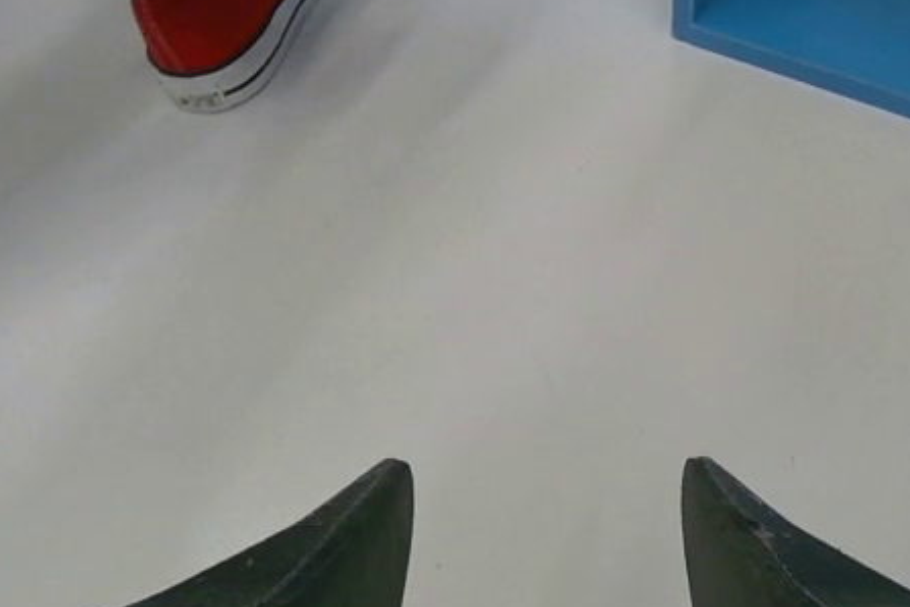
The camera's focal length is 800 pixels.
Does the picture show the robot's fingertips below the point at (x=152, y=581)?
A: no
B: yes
A
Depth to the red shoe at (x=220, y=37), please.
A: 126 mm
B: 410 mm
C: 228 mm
B
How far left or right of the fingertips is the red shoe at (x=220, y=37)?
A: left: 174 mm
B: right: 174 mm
A
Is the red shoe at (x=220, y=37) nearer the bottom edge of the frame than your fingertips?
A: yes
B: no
B
